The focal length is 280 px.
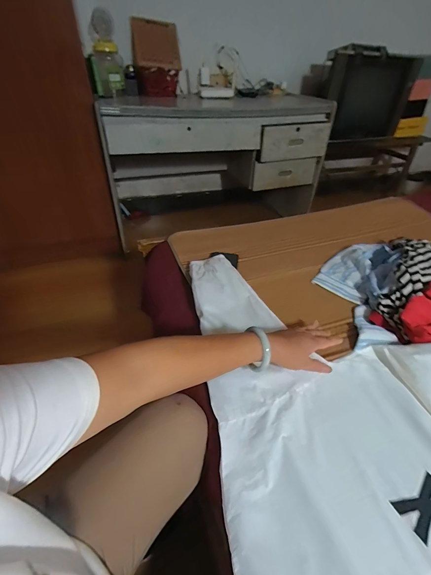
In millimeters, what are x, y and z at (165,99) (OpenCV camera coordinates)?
(-259, -972, 1435)

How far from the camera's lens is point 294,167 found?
1.520 m

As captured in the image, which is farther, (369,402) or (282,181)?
(282,181)

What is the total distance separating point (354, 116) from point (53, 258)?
1.847 meters

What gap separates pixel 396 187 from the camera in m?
2.169

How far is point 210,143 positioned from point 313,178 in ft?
2.174

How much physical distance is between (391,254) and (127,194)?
5.525 feet

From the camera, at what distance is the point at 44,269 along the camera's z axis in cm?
149.2

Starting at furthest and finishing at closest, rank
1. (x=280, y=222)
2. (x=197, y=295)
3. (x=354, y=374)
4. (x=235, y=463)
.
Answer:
(x=280, y=222)
(x=197, y=295)
(x=354, y=374)
(x=235, y=463)

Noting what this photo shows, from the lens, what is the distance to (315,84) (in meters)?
1.543

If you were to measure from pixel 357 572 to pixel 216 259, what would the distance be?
611 mm

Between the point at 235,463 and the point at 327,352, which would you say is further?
the point at 327,352

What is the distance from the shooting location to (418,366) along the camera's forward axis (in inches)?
18.83

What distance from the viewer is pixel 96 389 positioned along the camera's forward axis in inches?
11.05

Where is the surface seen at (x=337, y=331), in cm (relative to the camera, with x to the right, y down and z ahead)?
(26.6, 9.5, 60.7)

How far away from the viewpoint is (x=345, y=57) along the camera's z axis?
1.344 m

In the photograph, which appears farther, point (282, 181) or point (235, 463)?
point (282, 181)

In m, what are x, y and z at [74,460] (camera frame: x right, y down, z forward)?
(-0.194, 0.237, 0.381)

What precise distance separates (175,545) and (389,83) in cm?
216.2

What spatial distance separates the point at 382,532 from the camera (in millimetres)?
340

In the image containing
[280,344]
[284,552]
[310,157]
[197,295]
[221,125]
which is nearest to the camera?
[284,552]

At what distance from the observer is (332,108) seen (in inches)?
54.19

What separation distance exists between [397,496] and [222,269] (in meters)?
0.516
